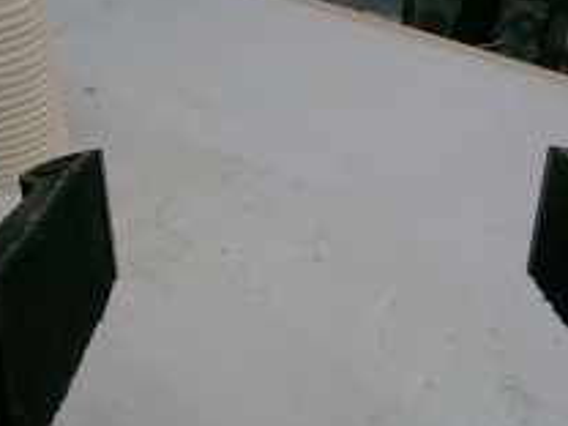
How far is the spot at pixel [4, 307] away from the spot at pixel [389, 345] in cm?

Going straight from the spot at pixel [4, 307] to the spot at pixel [389, 345] covers 19.3 cm.

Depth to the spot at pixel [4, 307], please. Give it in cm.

In this image, the depth of the spot at pixel [4, 307] is roughly 7.0 cm.

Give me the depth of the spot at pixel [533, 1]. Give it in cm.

The depth of the spot at pixel [533, 1] is 165.3 cm.

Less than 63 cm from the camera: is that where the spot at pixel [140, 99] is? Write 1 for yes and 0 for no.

1

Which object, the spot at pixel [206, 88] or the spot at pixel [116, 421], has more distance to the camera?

When the spot at pixel [206, 88] and the spot at pixel [116, 421] are compared by camera distance, the farther is the spot at pixel [206, 88].

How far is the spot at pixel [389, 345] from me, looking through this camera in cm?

From where the picture was taken, the spot at pixel [389, 345] is about 24.3 cm away.

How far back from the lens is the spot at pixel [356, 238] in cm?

The spot at pixel [356, 238] has a depth from the camera of 29.5 cm.

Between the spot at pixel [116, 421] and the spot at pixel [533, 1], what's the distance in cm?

The Euclidean distance from the spot at pixel [116, 421] to the spot at pixel [533, 1] measures 175.7 cm.

